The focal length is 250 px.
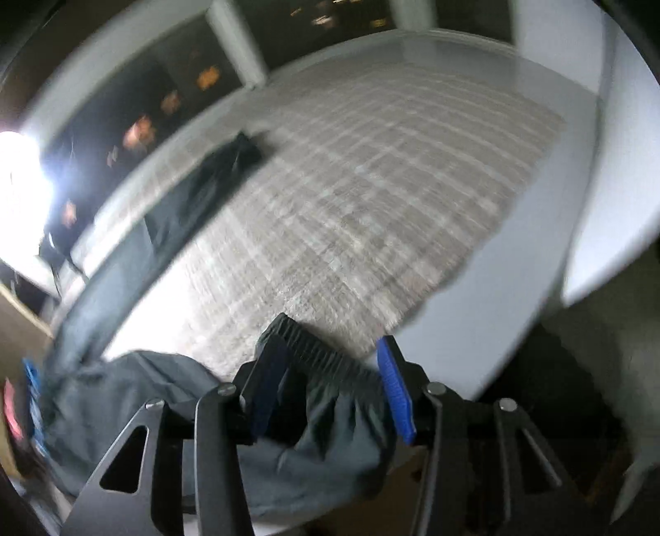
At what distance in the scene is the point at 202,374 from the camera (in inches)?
7.80

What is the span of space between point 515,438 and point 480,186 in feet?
0.743

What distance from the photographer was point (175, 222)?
30.0 centimetres

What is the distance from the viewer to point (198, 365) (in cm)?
20.4

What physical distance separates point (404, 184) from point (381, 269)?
94 mm

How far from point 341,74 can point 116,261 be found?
0.582 meters

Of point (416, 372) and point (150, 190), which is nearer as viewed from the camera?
point (416, 372)

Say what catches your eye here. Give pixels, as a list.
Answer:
- garment (124, 396)

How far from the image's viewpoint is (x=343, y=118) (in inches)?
12.47

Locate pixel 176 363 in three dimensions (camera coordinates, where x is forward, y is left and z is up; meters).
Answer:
(0.210, 0.155, -0.087)

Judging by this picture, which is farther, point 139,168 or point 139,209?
point 139,168

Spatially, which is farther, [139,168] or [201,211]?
[139,168]

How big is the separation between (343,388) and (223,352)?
111 millimetres

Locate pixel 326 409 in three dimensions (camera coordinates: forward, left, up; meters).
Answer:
(0.159, 0.004, -0.093)

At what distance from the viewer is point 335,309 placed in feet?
0.636

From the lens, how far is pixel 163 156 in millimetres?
497

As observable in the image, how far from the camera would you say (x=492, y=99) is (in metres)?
0.274

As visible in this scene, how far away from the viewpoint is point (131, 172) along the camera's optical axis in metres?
0.498
